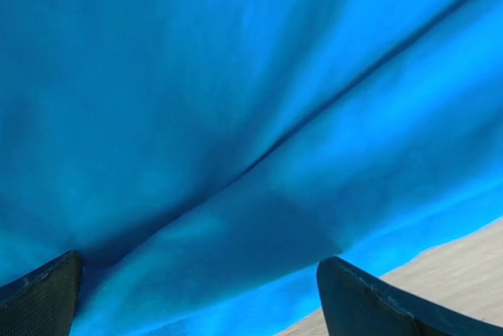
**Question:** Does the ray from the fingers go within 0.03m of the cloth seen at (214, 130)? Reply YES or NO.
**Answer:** NO

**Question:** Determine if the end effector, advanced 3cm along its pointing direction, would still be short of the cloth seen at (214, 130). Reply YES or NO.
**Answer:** NO

